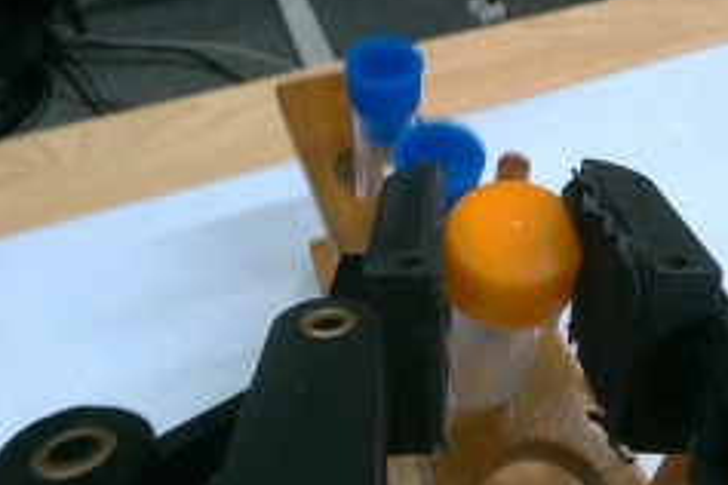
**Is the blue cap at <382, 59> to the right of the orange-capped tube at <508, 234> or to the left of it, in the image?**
Left

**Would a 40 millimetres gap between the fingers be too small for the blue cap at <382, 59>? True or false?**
False

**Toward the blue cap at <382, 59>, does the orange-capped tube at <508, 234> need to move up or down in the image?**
Up

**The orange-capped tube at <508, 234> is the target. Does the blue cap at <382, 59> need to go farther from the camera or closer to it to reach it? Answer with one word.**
Closer

